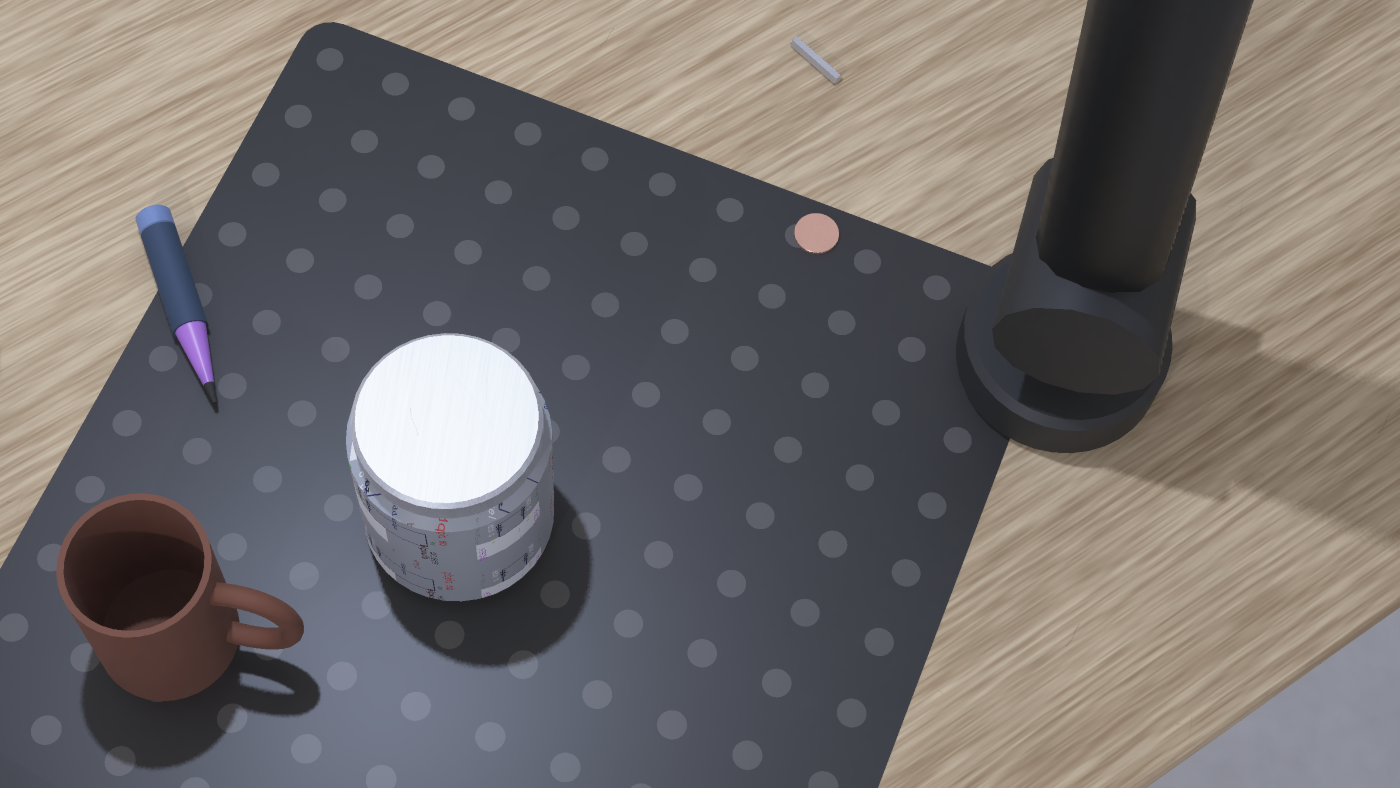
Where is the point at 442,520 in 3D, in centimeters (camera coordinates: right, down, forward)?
(-11.0, 5.4, 99.5)

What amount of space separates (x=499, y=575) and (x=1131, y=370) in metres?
0.301

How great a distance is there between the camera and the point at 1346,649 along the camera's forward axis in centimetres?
196.9

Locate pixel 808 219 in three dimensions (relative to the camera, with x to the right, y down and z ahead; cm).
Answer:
(5.5, -8.8, 117.5)

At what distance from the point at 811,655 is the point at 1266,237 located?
0.327m

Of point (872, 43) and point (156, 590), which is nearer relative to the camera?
point (156, 590)

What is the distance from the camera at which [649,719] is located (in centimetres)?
106.6

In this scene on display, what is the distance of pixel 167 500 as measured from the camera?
3.285ft

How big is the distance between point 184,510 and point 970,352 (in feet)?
1.232

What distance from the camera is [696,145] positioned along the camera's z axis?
3.911 feet

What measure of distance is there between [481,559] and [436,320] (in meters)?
0.158

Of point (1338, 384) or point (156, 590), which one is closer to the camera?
point (156, 590)

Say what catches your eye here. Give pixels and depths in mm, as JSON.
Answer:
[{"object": "mug", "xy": [147, 584], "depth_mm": 1077}, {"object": "coin", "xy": [816, 233], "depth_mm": 1172}]

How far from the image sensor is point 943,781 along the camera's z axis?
41.77 inches

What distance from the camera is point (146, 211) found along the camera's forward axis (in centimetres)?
114.2

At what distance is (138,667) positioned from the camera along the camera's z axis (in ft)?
3.325

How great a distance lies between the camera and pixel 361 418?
0.995 metres

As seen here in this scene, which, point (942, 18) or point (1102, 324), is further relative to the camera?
point (942, 18)
